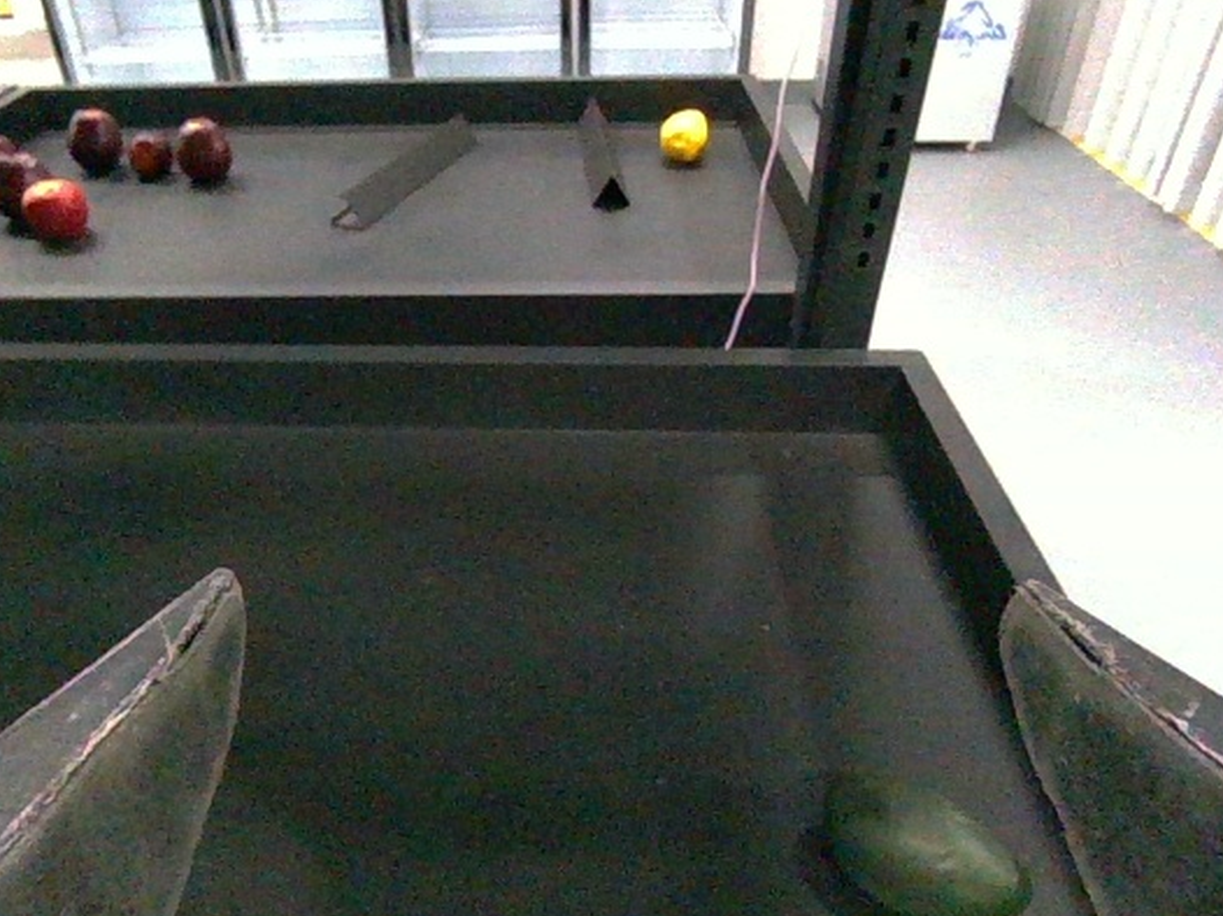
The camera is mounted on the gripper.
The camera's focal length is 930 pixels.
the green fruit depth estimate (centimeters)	44
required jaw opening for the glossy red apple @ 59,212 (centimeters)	8
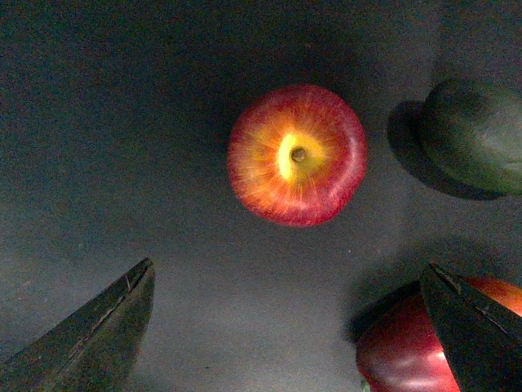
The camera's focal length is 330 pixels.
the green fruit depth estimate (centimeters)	19
